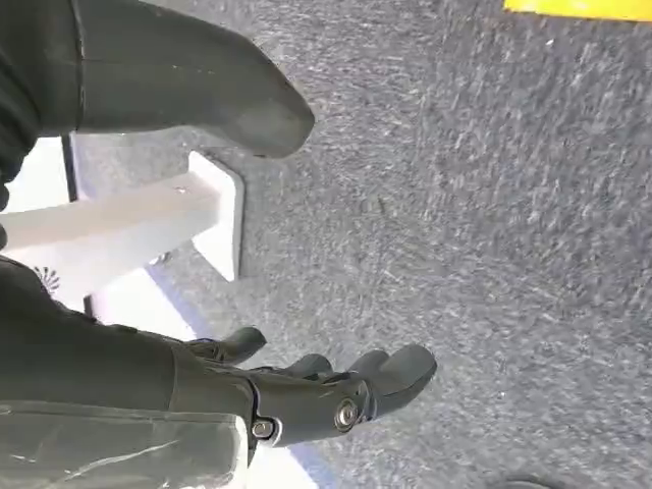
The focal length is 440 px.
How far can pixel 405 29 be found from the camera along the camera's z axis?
2.092ft

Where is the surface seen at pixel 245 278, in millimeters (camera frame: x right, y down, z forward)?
(-211, 89, 1139)

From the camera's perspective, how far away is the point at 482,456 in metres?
0.709

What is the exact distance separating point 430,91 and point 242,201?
571 mm

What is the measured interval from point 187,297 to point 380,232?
35.38 inches

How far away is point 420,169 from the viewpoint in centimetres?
67.3

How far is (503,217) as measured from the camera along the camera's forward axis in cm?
59.1

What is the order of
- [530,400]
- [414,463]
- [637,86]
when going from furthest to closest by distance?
1. [414,463]
2. [530,400]
3. [637,86]

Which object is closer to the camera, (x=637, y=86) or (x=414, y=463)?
(x=637, y=86)

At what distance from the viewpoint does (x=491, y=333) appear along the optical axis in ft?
2.112

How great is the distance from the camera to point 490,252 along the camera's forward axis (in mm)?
617

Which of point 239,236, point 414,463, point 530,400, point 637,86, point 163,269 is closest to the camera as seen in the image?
point 637,86

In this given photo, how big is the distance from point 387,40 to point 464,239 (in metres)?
0.320

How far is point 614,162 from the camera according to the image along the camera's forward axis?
483mm

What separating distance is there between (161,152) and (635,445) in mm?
1357

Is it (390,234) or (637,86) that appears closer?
(637,86)

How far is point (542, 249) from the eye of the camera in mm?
562

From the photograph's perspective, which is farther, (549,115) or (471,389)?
(471,389)

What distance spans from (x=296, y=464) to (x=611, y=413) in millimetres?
824

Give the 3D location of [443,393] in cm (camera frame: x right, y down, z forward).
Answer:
(19.5, 24.8, 73.7)

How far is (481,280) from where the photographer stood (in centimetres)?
63.6

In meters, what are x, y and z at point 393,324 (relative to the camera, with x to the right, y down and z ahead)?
(0.119, 0.142, 0.788)

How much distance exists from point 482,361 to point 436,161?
30.6 centimetres
